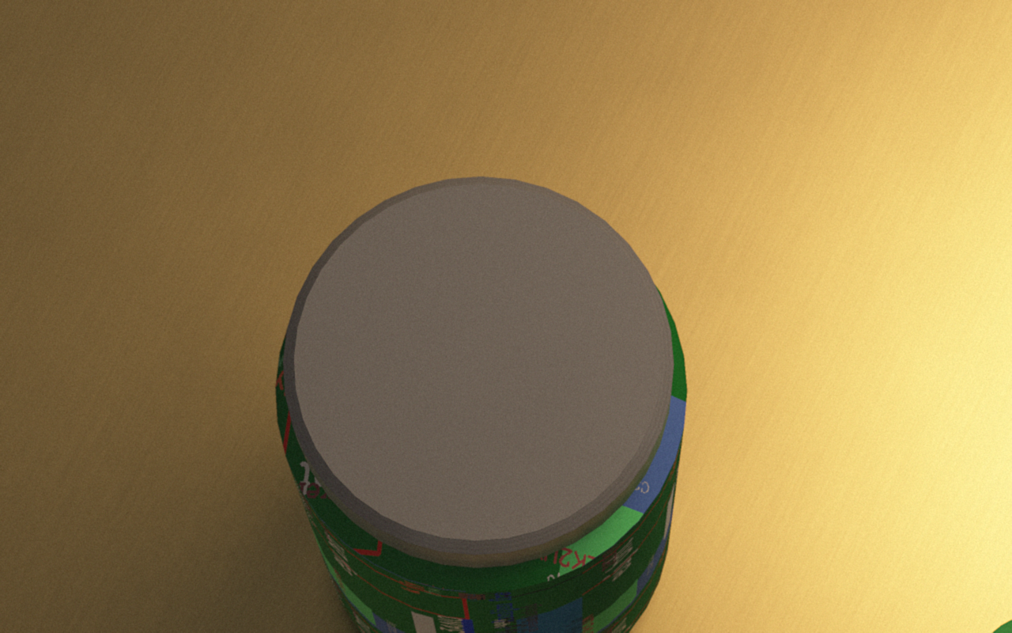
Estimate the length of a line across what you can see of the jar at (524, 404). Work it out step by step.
True span ≈ 7.1 cm
Opposite edges: (276, 404), (685, 404)
Apparent span = 685 − 276 = 409 px
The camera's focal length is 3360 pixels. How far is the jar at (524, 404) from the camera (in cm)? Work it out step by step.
Depth = focal length × true span / apparent span = 3360 × 7.1 / 409 = 58.3 cm
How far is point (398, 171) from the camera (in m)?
0.72
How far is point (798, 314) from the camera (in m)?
0.70
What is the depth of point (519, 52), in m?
0.72
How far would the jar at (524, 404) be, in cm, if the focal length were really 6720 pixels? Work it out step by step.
Depth = focal length × true span / apparent span = 6720 × 7.1 / 409 = 116.7 cm
